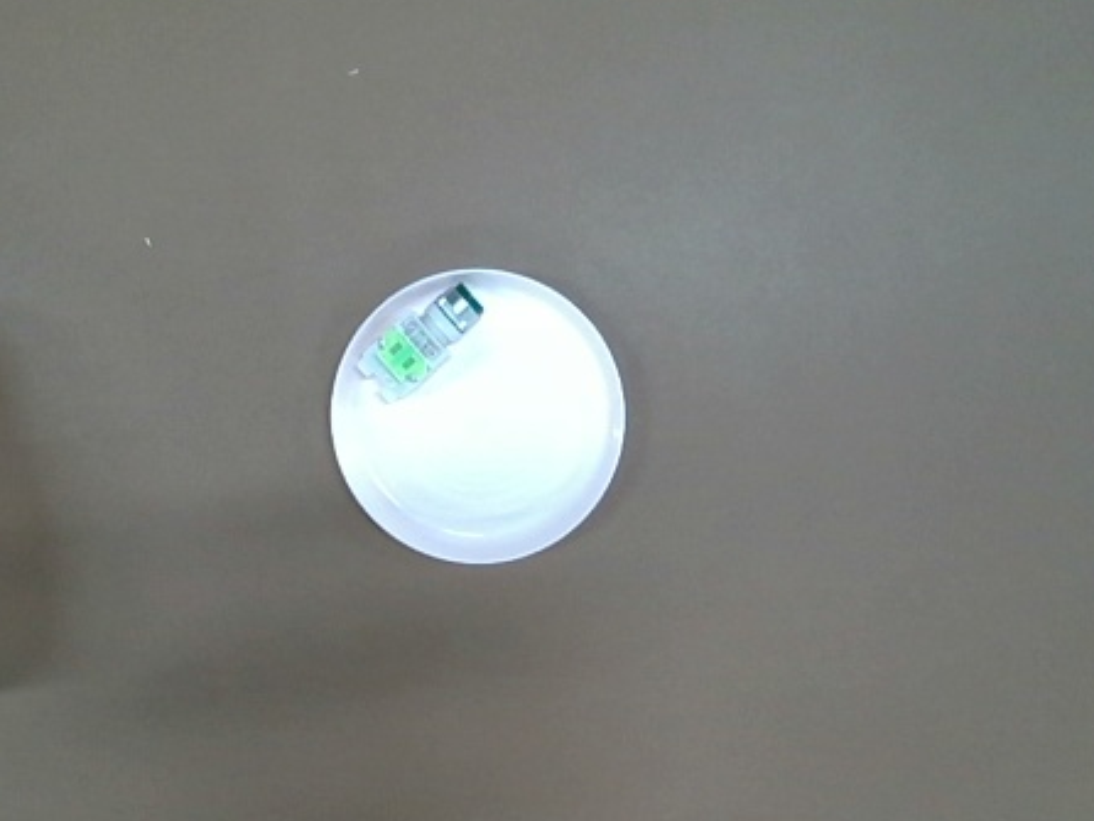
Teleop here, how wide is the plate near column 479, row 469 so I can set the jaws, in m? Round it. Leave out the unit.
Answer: 0.18
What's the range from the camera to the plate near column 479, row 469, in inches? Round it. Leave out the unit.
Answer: 24
